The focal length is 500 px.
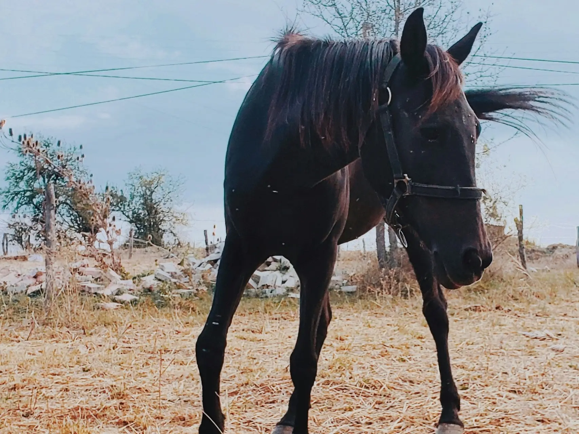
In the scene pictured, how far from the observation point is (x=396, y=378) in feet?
11.6

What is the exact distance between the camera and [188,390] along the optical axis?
10.8 ft

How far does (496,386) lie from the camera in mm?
3355

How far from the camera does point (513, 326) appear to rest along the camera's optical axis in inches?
217

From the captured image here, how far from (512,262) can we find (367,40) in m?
7.80

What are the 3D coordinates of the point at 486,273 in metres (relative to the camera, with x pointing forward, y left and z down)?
(8.34, -3.31, 0.95)

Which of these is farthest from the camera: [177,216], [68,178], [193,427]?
[177,216]

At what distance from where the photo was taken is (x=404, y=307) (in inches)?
269

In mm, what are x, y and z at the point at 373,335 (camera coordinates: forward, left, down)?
(5082, -867, 1220)

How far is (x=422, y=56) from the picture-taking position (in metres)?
1.58

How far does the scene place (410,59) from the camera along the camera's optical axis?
62.6 inches

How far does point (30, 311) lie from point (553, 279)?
852 cm

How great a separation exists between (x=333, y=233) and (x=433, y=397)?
1.54 meters

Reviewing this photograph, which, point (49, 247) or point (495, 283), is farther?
point (495, 283)

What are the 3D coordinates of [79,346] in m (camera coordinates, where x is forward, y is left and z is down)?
(4.67, 1.98, 1.22)

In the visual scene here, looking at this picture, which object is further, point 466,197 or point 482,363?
point 482,363

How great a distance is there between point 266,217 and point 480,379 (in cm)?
237

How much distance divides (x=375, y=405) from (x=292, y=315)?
11.5ft

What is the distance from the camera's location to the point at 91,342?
480 cm

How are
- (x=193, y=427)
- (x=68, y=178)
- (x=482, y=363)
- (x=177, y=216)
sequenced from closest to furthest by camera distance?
(x=193, y=427), (x=482, y=363), (x=68, y=178), (x=177, y=216)

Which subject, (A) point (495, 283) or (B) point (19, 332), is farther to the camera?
(A) point (495, 283)

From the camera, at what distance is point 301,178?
1.99 metres

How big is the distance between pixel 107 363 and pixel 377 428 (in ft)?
7.78
